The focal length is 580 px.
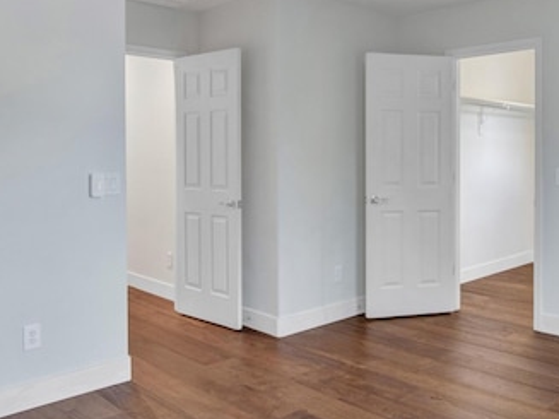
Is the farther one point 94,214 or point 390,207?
point 390,207

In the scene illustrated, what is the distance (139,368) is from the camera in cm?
377

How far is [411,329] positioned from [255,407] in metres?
1.62

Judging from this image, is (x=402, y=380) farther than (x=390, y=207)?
No

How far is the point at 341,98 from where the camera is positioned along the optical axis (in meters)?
4.49

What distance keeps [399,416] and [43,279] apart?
1927 mm

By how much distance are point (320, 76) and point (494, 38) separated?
1372 mm

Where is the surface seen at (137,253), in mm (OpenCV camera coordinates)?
(-1317, 402, 5926)

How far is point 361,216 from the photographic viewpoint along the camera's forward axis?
4684 mm

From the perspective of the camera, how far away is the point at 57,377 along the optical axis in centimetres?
333

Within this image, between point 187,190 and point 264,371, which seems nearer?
point 264,371

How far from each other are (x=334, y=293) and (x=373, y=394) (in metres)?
1.43

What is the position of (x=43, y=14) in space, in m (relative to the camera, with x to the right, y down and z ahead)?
(-1.19, -1.02, 3.14)

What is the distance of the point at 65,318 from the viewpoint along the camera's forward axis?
3337 millimetres

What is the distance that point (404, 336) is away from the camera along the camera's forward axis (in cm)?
414

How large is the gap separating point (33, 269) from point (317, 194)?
1.96 m

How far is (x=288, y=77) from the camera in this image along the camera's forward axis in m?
4.15

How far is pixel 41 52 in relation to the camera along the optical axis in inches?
124

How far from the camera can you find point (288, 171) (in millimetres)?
4205

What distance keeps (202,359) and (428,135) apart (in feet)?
7.71

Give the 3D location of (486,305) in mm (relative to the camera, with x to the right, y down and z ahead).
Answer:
(1759, 814, 4787)

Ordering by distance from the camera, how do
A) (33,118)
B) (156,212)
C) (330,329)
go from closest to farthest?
1. (33,118)
2. (330,329)
3. (156,212)

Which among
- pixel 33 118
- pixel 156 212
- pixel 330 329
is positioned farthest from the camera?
pixel 156 212
